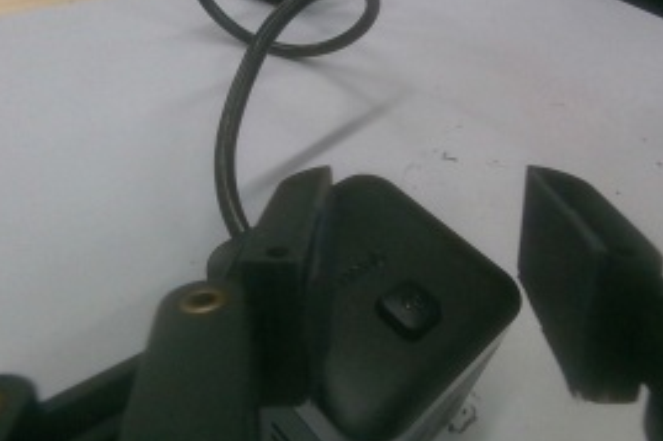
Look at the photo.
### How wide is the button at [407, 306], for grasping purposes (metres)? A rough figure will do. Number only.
0.01

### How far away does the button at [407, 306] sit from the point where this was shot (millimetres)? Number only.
123

